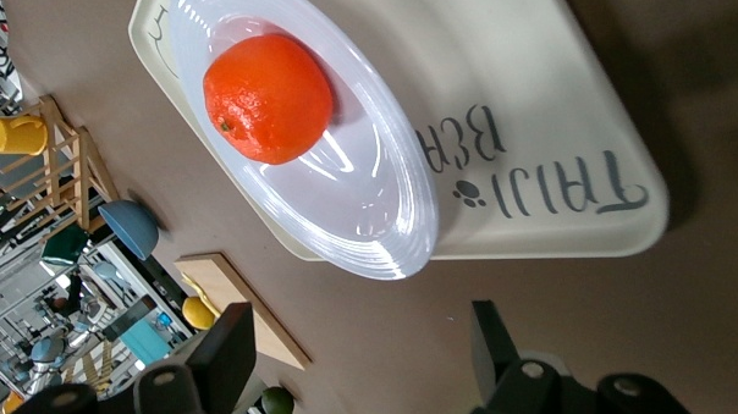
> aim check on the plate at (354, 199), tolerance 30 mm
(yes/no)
yes
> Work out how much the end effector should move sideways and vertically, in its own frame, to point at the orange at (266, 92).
5.6 cm to the left, 7.6 cm up
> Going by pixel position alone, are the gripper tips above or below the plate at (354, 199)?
below
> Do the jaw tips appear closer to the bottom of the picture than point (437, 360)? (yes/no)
no
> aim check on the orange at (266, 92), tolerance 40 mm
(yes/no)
no
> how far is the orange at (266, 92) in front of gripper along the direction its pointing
~9.7 cm
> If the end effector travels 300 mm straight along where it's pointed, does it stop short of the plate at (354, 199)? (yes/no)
no
